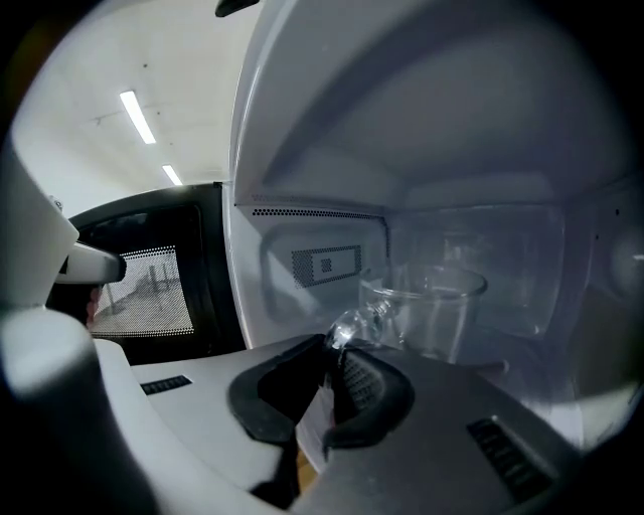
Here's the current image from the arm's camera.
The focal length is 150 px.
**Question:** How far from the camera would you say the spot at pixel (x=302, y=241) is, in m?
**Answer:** It's roughly 0.205 m from the lens.

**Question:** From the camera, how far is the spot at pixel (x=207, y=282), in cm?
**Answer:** Looks like 14.9 cm.

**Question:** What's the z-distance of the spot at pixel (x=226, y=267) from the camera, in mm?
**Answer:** It's about 155 mm away.

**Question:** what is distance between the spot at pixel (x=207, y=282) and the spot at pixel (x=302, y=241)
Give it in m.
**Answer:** ~0.128 m

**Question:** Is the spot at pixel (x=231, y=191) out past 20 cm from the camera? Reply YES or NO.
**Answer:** NO

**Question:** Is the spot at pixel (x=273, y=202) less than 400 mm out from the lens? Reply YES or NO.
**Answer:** YES

